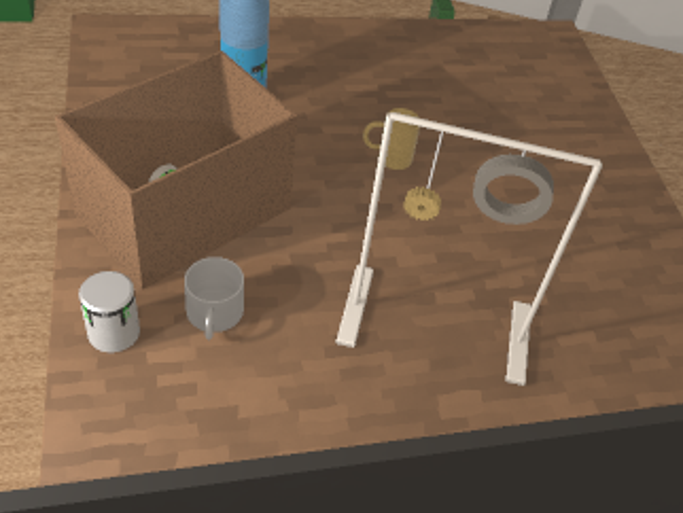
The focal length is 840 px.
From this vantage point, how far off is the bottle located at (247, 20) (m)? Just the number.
1.50

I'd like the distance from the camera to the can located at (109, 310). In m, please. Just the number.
1.21

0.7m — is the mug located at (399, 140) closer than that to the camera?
no

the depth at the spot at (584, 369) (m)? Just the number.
1.35

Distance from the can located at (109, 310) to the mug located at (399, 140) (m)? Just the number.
0.62

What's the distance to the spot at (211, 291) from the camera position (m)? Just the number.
1.38

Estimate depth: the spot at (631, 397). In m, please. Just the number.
1.32

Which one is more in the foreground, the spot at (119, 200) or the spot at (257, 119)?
spot at (119, 200)

